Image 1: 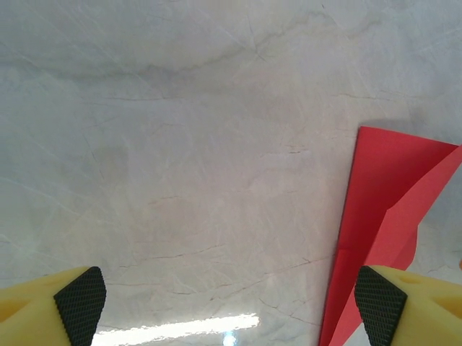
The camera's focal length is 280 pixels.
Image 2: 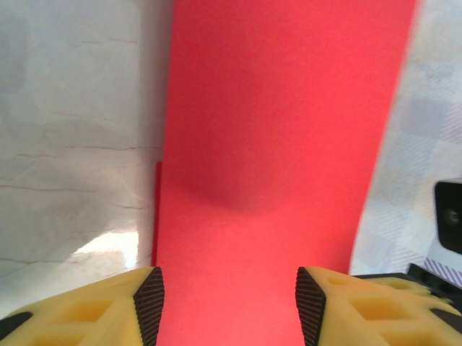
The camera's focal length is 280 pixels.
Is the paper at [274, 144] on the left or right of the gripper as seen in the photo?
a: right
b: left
a: right
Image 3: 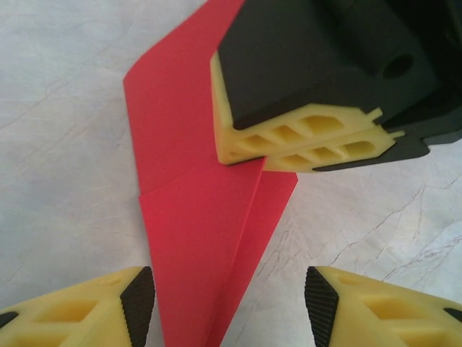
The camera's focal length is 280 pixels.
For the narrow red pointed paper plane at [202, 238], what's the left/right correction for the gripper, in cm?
left 1.1 cm
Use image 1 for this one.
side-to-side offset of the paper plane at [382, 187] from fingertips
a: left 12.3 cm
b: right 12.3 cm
b: right 12.3 cm
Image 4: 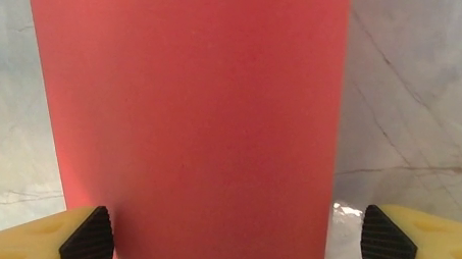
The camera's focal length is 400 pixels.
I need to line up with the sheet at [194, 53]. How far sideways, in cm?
left 1.0 cm
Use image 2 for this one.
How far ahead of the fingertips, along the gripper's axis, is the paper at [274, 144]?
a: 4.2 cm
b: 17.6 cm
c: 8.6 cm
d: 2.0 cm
a: 4.2 cm
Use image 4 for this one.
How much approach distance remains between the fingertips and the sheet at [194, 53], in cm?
1.6 cm
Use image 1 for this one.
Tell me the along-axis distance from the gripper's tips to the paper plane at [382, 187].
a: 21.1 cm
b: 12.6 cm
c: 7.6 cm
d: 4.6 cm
b: 12.6 cm
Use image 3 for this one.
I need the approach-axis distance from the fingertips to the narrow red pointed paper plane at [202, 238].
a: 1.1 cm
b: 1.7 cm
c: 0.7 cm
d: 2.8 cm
d: 2.8 cm
